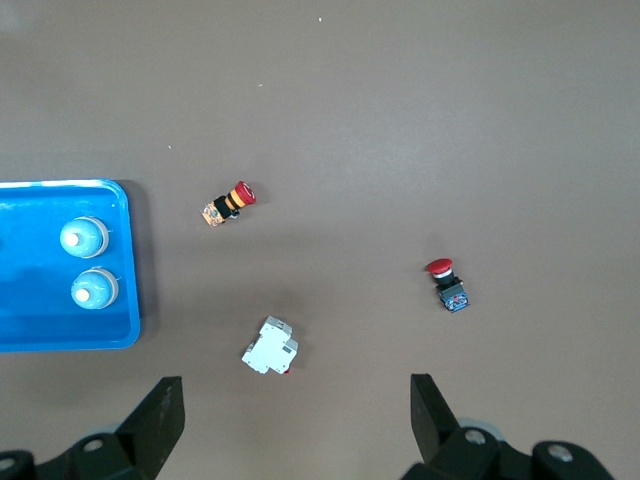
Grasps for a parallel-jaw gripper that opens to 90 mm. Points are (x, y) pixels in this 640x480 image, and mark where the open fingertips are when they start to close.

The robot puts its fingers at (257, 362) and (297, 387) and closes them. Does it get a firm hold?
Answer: No

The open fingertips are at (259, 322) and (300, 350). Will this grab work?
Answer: Yes

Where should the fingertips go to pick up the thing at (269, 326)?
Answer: [[254, 332], [298, 359]]

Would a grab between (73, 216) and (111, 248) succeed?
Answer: Yes

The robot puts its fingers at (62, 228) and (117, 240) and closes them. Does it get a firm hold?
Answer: Yes

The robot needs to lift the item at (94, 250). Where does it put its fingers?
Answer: [[82, 210], [96, 261]]

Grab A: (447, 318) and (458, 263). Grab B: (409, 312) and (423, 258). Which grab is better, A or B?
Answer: A

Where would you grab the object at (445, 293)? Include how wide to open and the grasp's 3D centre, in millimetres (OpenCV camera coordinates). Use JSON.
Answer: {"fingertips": [[428, 290], [463, 275]], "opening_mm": 58, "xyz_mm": [193, 65, 601]}

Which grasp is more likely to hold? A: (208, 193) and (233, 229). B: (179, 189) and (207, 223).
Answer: A

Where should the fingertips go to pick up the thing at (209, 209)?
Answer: [[220, 189], [242, 220]]

